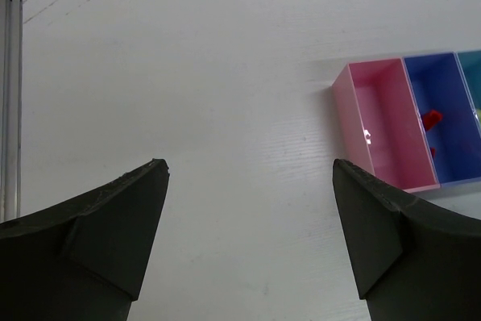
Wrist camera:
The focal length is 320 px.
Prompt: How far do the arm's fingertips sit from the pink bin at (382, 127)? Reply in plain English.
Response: Measured at the fingertips, my distance to the pink bin at (382, 127) is 34.6 cm.

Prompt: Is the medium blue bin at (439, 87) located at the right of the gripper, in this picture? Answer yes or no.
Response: Yes

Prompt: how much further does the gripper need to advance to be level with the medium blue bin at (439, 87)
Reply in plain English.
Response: The gripper's remaining advance to be level with the medium blue bin at (439, 87) is 24.2 cm.

